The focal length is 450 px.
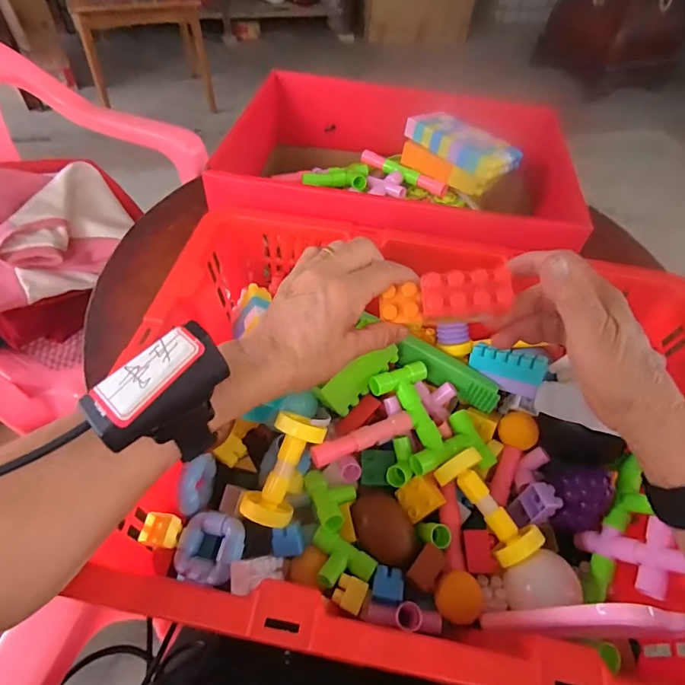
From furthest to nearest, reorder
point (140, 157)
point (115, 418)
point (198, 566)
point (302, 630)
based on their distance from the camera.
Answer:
point (140, 157), point (198, 566), point (302, 630), point (115, 418)

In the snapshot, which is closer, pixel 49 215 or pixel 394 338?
pixel 394 338

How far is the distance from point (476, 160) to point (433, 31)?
2026 millimetres

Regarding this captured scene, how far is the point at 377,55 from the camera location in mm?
2240

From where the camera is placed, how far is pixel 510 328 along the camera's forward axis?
1.128ft

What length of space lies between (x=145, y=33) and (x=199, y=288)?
203.1cm

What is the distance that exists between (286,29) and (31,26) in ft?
3.62

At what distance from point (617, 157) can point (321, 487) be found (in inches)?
74.09

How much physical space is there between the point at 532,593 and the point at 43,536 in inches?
13.24

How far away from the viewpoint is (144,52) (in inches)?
74.82

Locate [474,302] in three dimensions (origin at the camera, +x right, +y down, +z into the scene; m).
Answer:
(0.086, -0.026, 0.292)

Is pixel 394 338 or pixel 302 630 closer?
pixel 302 630

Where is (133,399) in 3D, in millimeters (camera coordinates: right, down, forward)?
(-103, 28, 221)

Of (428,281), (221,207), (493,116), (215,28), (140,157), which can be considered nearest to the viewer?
(428,281)

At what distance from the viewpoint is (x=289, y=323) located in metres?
0.29

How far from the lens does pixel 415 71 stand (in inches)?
88.76

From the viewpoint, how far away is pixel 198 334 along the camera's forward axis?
235 mm

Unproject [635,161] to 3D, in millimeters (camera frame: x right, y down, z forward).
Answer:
(1087, -669, 1667)

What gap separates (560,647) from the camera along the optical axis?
239mm

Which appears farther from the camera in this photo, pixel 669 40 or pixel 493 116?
pixel 669 40

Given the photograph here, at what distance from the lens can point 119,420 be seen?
217 mm

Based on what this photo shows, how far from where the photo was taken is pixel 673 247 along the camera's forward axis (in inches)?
58.84

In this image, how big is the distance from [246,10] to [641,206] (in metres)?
1.89
